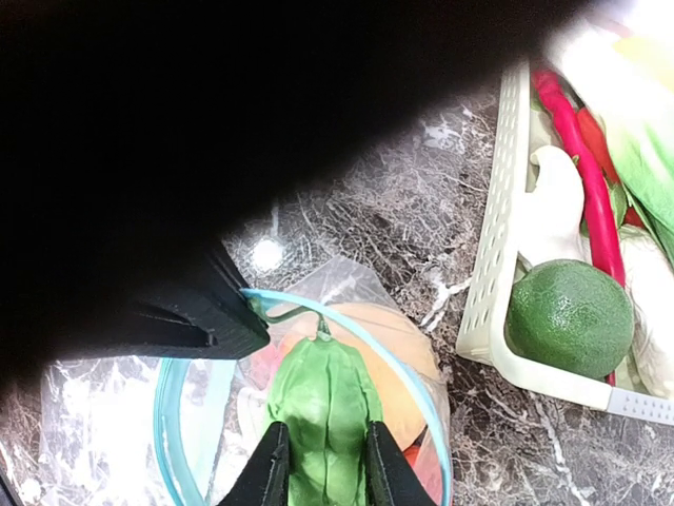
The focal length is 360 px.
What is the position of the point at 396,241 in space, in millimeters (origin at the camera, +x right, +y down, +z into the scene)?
(44, -7, 226)

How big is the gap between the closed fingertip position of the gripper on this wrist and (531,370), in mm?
81

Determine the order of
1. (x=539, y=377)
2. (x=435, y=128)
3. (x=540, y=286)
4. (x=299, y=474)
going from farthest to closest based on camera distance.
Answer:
(x=435, y=128) → (x=540, y=286) → (x=539, y=377) → (x=299, y=474)

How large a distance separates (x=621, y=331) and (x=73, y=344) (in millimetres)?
214

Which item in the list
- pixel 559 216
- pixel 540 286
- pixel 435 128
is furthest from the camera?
pixel 435 128

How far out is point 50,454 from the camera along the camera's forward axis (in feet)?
0.624

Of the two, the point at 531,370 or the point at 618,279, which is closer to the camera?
the point at 531,370

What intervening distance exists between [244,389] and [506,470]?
0.169 m

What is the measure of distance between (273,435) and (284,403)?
0.44 inches

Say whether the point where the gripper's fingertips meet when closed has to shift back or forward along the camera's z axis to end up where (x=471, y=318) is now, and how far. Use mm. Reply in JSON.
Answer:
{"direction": "forward", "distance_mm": 85}

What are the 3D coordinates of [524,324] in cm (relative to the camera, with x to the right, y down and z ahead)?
(9.7, 3.4, 15.6)

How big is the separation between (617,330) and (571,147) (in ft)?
0.429

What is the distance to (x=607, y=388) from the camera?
0.365ft

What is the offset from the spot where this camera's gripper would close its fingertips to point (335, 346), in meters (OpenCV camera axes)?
(0.002, -0.026, 0.004)

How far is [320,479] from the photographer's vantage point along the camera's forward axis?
84 millimetres

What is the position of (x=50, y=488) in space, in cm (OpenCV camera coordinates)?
(-21.5, 18.2, 18.1)

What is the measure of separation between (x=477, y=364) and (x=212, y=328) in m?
0.174

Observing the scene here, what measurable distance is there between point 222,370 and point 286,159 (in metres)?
0.149

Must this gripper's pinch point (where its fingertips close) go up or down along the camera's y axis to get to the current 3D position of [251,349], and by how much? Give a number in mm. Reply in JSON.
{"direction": "up", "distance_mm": 25}

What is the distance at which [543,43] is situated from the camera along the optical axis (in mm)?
196

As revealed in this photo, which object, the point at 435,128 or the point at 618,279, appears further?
the point at 435,128

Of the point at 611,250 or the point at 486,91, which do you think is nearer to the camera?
the point at 611,250

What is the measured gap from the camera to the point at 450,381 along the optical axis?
7.74 inches

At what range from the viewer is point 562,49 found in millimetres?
183

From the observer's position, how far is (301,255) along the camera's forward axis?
22.7 cm

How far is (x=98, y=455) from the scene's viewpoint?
19.1 cm

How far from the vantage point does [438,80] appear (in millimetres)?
267
